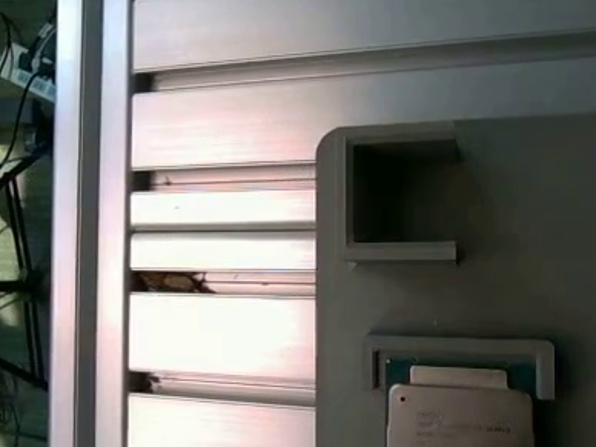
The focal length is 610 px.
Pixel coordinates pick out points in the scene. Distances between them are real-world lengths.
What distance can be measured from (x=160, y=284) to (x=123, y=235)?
1.08 inches

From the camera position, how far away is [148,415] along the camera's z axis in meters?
0.256

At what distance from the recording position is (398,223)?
0.701 ft

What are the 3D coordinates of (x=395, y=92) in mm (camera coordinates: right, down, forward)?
(36, -48, 230)

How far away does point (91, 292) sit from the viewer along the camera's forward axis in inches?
10.55

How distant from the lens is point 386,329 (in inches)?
8.36

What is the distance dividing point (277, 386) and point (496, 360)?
0.090 metres

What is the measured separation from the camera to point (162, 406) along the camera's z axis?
25.5cm

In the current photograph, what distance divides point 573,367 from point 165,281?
6.34 inches

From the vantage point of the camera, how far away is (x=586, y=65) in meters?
0.216

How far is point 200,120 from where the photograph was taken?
25.1 cm

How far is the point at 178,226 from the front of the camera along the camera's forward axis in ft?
0.847

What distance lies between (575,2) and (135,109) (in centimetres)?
17.4

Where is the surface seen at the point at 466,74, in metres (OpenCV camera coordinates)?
(0.060, -0.054, 0.223)
